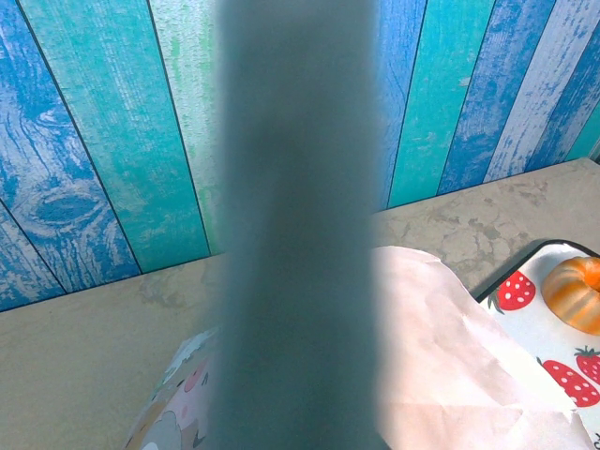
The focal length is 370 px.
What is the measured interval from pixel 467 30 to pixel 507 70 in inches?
4.15

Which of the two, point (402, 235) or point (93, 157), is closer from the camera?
point (93, 157)

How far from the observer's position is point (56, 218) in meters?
0.406

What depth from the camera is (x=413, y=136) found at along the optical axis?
0.515m

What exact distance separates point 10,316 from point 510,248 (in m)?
0.649

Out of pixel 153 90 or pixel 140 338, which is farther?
pixel 140 338

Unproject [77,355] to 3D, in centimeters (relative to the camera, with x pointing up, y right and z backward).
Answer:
(-14.3, -24.6, -39.8)

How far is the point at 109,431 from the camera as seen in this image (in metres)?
0.344

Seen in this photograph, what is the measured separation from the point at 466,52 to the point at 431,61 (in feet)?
0.164

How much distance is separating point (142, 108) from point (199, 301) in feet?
0.752

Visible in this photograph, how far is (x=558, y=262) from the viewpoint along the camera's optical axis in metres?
0.476

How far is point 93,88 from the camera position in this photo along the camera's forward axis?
0.338m

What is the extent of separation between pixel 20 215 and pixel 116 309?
14.7 cm

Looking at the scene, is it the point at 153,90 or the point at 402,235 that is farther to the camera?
the point at 402,235

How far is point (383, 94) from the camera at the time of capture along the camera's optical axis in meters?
0.453

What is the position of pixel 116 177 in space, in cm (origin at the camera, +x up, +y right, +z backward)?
(5.3, -20.4, -40.2)

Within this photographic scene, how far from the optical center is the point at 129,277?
497 mm

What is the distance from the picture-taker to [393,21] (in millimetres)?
396

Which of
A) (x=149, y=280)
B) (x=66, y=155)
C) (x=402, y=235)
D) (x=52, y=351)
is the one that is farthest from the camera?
(x=402, y=235)

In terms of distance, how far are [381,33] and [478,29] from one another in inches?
5.33

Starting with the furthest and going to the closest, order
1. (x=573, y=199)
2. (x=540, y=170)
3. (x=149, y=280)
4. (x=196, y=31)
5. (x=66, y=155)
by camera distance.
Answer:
(x=540, y=170)
(x=573, y=199)
(x=149, y=280)
(x=66, y=155)
(x=196, y=31)

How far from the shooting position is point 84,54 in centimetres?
31.9

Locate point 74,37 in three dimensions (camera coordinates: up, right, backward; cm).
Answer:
(16.0, -19.3, -30.8)
